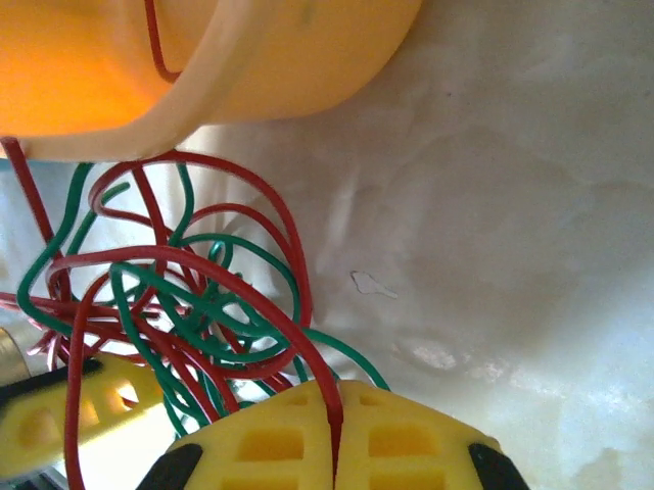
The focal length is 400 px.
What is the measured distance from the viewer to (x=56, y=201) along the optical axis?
245 millimetres

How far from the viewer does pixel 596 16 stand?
0.080 meters

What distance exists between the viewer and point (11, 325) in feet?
1.141

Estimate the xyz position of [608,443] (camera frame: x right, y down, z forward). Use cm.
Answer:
(6.8, 4.7, 9.6)

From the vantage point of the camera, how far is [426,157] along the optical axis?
10.7cm

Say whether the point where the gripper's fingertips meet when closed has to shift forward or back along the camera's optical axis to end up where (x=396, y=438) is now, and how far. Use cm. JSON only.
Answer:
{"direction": "back", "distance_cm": 2.2}

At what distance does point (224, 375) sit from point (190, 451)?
70 mm

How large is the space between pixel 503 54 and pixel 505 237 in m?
0.043

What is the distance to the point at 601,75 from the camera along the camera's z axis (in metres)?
0.082

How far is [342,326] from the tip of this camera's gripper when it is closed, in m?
0.043

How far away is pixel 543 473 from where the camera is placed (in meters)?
0.107

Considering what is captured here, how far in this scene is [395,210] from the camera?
0.378 ft

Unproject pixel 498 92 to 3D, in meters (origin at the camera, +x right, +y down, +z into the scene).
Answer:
(0.040, -0.037, 0.093)

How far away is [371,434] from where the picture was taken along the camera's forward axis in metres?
0.070

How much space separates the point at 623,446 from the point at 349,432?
0.240 ft

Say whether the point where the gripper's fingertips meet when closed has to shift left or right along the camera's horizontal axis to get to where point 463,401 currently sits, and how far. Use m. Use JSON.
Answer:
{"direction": "right", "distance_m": 0.039}

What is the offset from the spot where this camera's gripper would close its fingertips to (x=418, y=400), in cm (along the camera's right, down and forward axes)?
(2.8, 1.2, 3.1)

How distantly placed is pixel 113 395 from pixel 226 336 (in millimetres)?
42

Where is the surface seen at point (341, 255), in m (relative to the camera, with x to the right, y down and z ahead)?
(0.005, 0.002, 0.130)

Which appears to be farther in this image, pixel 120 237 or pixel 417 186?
pixel 120 237

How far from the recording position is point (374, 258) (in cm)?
12.3

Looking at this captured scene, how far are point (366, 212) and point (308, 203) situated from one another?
0.87 inches

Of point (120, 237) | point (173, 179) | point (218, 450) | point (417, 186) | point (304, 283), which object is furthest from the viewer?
point (120, 237)

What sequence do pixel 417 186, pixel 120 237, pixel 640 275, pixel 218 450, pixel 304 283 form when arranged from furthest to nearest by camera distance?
1. pixel 120 237
2. pixel 304 283
3. pixel 417 186
4. pixel 640 275
5. pixel 218 450

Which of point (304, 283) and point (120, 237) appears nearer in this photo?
point (304, 283)

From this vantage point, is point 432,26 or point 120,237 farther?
point 120,237

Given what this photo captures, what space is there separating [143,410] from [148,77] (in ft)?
0.422
